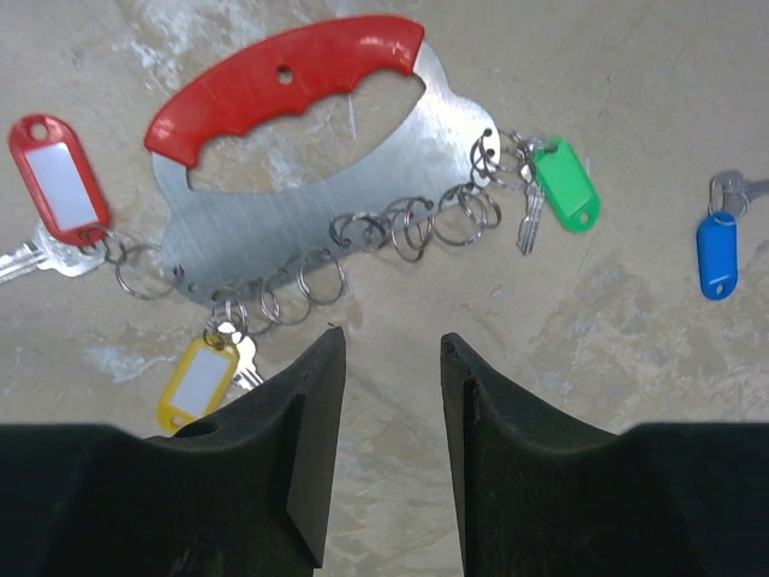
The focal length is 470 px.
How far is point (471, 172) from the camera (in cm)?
21.1
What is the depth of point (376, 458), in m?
0.23
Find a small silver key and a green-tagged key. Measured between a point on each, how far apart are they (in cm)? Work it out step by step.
Small silver key: at (535, 197), depth ≈ 22.1 cm
Green-tagged key: at (561, 177), depth ≈ 21.8 cm
Gap in the image plane ≈ 1.5 cm
Depth gap = 22.1 - 21.8 = 0.3 cm
Total distance = √(gap in the image plane² + depth gap²) = √(1.5² + 0.3²) = 1.5 cm
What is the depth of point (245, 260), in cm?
19.7
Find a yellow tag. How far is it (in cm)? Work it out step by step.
Pixel: (201, 379)
Edges: (174, 375), (220, 400)
Apparent size = √((220 - 174)² + (400 - 375)²) = 52 px
Actual size ≈ 2.2 cm
Distance from the camera = focal length · actual size / apparent size = 470 · 2.2 / 52 = 19.9 cm
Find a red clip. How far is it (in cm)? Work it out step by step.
Pixel: (46, 150)
Edges: (30, 115), (89, 244)
Apparent size = √((89 - 30)² + (244 - 115)²) = 142 px
Actual size ≈ 4.9 cm
Distance from the camera = focal length · actual size / apparent size = 470 · 4.9 / 142 = 16.2 cm
